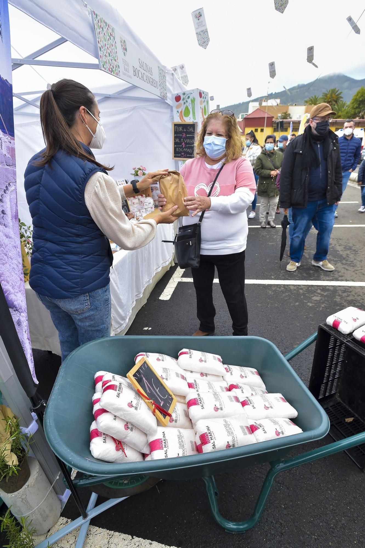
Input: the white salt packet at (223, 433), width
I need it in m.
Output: 0.116 meters
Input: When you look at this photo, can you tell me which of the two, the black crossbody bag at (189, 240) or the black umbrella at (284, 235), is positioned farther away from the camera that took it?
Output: the black umbrella
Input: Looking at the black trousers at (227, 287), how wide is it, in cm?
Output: 31.3 centimeters
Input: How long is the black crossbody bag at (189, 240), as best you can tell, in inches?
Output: 27.0 inches
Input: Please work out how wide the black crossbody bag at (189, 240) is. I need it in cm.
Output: 22.2 centimeters
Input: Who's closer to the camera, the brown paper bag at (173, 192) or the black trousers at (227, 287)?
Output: the brown paper bag
